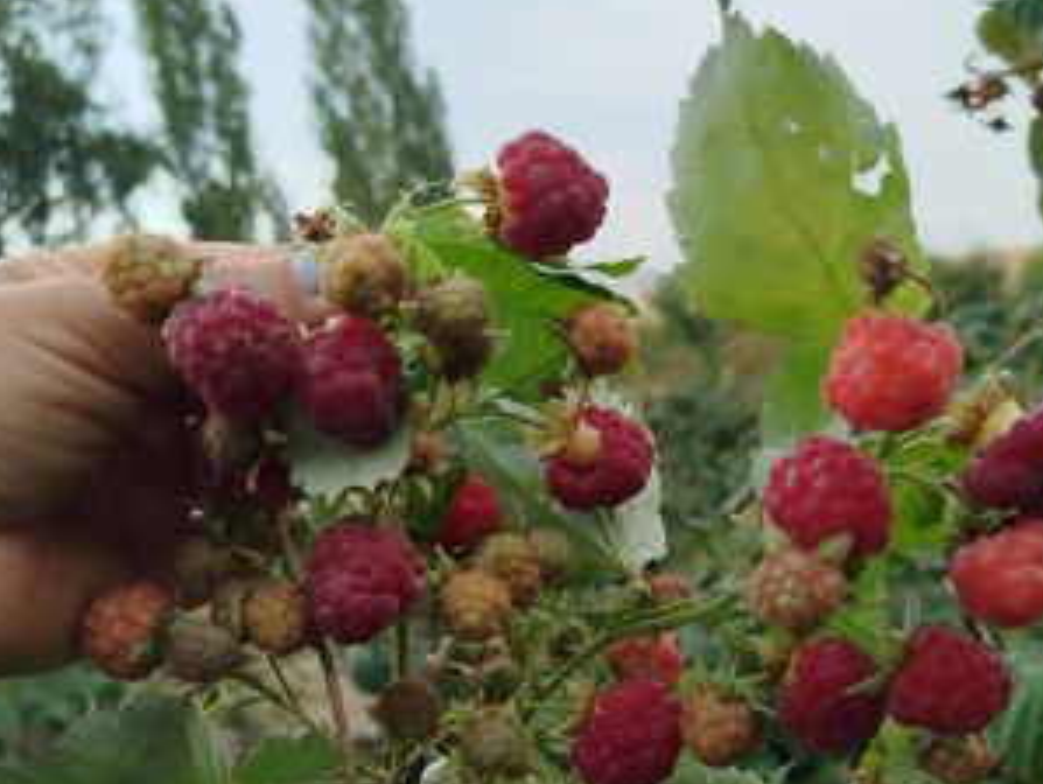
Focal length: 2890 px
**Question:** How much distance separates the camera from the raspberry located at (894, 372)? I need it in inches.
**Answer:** Roughly 16.5 in from the viewpoint.

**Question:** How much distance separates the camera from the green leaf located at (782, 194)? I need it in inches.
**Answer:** Roughly 19.0 in from the viewpoint.

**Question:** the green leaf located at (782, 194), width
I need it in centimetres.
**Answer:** 4.0 cm

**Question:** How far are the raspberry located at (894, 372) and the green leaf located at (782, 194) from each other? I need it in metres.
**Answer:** It's about 0.072 m.

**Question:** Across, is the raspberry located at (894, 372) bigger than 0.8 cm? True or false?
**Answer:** true

